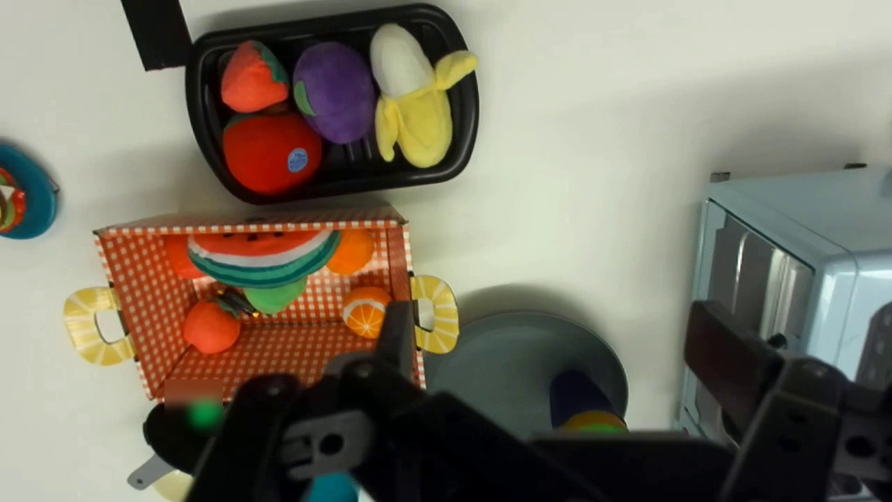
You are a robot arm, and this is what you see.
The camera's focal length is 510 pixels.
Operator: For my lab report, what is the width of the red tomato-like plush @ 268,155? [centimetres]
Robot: about 8.3 cm
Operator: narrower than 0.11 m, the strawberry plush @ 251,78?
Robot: yes
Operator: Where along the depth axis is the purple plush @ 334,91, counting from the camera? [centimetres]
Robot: about 40.9 cm
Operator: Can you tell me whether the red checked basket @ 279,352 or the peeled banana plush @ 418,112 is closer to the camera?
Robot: the peeled banana plush
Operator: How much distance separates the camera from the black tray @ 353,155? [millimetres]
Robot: about 496 mm
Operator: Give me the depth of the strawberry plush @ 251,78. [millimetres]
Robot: about 412 mm
